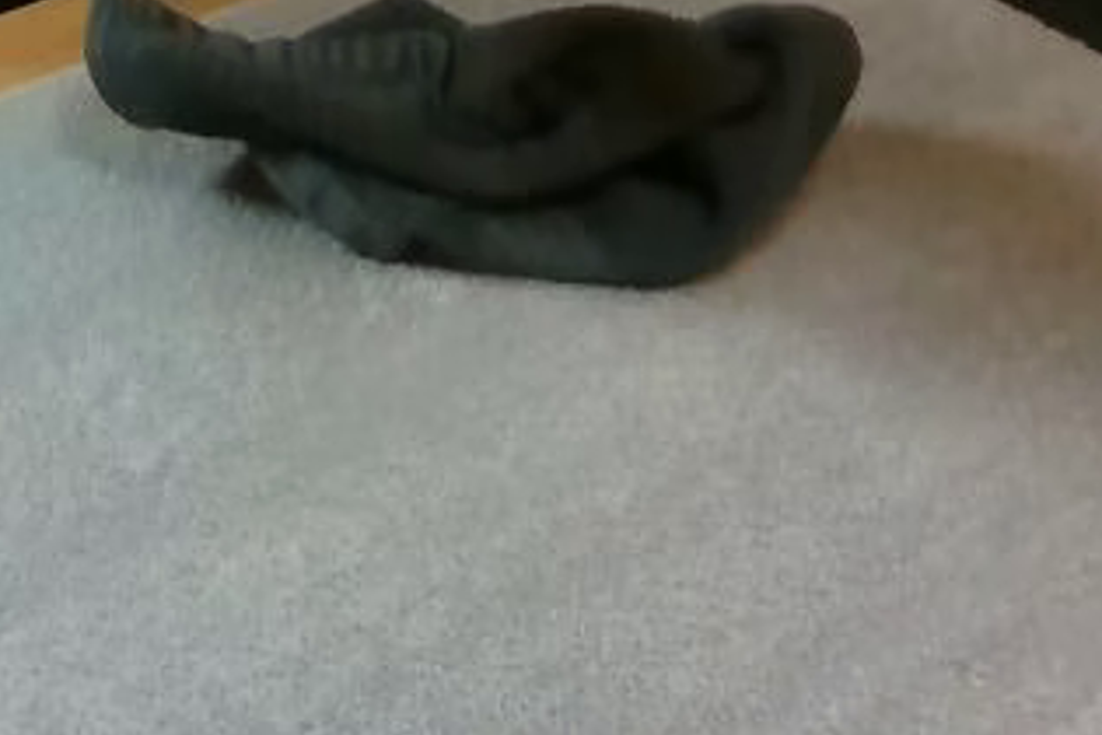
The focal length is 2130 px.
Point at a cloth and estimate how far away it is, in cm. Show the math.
Position in the image: (578, 145)
Edge pixels: (163, 127), (817, 150)
Apparent span = √((817 - 163)² + (150 - 127)²) = 654 px
Real span ≈ 21.3 cm
Distance = focal length · real span / apparent span = 2130 · 21.3 / 654 = 69.4 cm
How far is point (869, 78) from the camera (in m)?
0.782
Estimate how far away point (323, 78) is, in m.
0.666
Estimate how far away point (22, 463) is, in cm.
63.4
